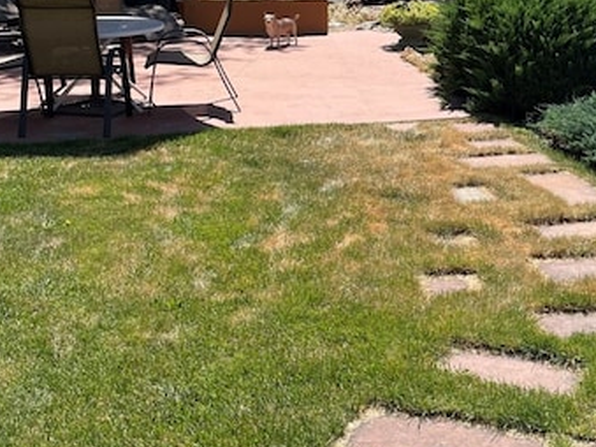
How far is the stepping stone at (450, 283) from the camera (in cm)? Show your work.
Edge pixels: (420, 286), (481, 282)
Physical size ≈ 27.9 cm
Size in pixels = sqrt((481 - 420)^2 + (286 - 282)^2) = 61 px
Focal length ≈ 1050 px
Distance = focal length * physical size / size in pixels = 1050 * 27.9 / 61 = 480.2 cm
